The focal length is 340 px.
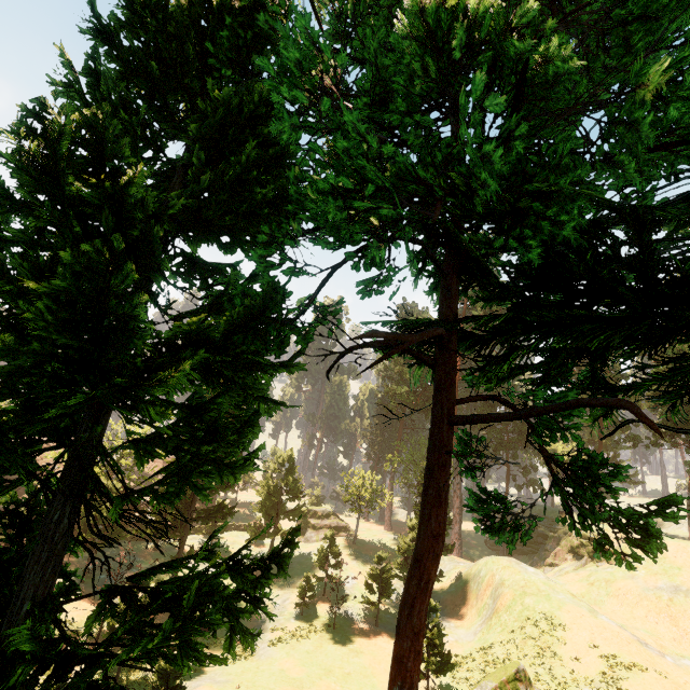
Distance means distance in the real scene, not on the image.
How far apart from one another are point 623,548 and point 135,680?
45.7 m

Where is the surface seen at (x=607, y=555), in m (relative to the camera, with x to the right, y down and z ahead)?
(5.43, 4.36, 7.14)

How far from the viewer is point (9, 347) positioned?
3832mm

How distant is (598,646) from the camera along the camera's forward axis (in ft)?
81.5

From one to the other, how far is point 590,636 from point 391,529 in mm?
38023

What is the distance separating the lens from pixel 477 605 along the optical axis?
1359 inches

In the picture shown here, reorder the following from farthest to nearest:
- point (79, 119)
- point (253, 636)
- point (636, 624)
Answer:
point (636, 624) > point (253, 636) > point (79, 119)

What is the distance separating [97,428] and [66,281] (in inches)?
140

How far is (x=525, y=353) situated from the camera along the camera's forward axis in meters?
7.63

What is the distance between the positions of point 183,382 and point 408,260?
7954 mm

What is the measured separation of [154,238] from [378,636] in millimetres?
36860

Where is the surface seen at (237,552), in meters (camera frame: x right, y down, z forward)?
(-1.91, 3.69, 6.13)

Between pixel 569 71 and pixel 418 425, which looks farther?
pixel 418 425

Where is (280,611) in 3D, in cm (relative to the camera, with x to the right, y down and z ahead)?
(-609, 2533, 3275)

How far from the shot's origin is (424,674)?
74.5 feet

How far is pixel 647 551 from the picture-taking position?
6.58 m

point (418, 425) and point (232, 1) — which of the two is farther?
point (418, 425)

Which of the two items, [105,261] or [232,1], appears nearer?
[105,261]

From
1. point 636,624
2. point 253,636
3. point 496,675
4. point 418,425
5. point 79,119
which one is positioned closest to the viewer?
point 79,119

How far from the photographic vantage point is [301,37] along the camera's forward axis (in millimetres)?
3430

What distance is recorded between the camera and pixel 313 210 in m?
4.83

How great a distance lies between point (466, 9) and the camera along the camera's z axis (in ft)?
11.9

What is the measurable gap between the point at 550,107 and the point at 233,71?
729 centimetres
